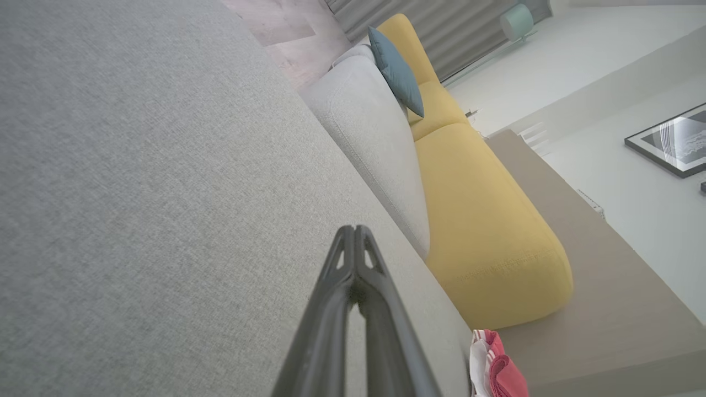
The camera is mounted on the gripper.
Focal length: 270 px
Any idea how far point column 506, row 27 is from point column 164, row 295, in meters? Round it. 3.62 meters
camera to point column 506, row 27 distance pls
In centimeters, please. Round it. 270 centimeters
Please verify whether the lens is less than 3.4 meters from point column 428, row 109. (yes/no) yes
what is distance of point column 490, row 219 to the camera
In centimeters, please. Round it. 86 centimeters
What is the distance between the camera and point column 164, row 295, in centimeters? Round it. 14 centimeters
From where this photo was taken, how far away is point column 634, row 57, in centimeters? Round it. 153 centimeters
